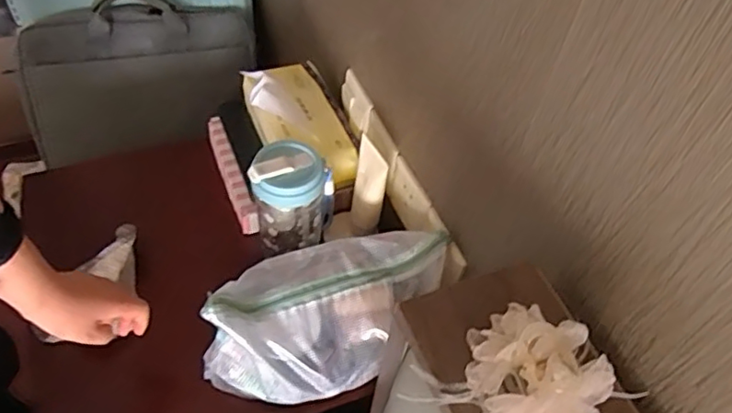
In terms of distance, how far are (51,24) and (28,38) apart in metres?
0.045

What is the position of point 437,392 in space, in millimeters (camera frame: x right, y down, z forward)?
(48, 124, 396)

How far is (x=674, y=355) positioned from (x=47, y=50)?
104.1 centimetres

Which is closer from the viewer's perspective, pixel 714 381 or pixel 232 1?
pixel 714 381

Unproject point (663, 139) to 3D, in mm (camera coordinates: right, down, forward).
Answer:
(177, -40, 350)

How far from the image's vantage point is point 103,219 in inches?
32.23

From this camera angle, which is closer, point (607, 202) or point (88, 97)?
point (607, 202)

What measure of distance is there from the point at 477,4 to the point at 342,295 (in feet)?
1.060

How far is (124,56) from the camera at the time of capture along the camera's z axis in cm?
106.7

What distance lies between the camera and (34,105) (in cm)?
105.1

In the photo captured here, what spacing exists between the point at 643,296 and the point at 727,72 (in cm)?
16.6

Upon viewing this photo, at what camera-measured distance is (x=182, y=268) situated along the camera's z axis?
0.812 meters

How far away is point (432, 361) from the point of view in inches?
16.11

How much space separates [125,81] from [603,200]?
92.0 cm

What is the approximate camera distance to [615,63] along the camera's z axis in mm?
376

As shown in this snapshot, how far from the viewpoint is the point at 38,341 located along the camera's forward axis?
695mm

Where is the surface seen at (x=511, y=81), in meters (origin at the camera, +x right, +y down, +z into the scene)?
(0.119, -0.102, 0.484)

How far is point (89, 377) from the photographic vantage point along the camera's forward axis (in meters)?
0.691

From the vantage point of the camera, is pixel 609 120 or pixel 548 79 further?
pixel 548 79

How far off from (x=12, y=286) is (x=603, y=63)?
1.567 ft

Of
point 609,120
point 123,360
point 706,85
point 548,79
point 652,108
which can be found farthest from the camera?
point 123,360

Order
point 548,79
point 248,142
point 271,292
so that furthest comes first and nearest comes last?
point 248,142
point 271,292
point 548,79

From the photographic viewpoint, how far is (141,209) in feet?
2.774
